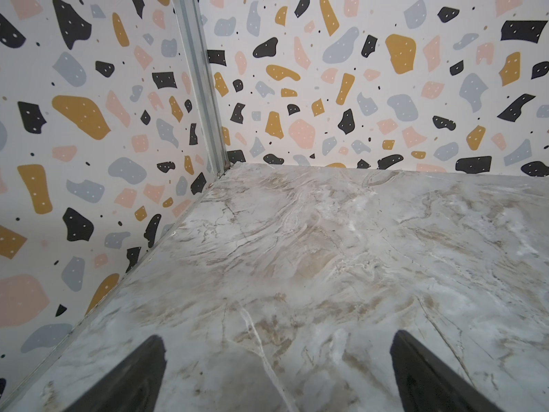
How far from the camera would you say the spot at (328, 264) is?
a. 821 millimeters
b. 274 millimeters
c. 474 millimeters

b

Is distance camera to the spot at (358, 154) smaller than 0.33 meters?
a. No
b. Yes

a

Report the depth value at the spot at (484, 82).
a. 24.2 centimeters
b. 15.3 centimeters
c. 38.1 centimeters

c

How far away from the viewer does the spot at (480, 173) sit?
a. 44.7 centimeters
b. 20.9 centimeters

a

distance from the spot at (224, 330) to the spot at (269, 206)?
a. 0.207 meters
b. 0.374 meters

a

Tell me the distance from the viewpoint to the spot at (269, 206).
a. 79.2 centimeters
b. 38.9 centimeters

b

